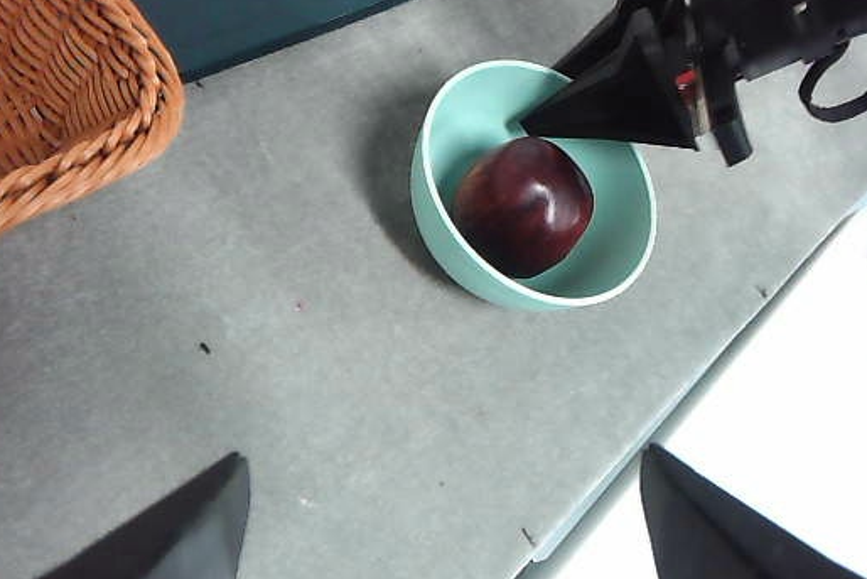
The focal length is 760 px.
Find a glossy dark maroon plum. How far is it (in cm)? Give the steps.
Position in the image: (523, 201)
Endpoints: (479, 161), (569, 250)
Apparent span = √((569 - 479)² + (250 - 161)²) = 127 px
Actual span ≈ 5.8 cm
Distance = focal length × actual span / apparent span = 760 × 5.8 / 127 = 34.7 cm
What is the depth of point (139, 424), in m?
0.28
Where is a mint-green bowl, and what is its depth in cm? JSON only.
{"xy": [474, 112], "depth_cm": 37.3}
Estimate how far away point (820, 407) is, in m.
0.44
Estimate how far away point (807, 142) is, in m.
0.53
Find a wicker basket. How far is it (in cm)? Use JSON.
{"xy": [39, 91], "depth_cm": 29.5}
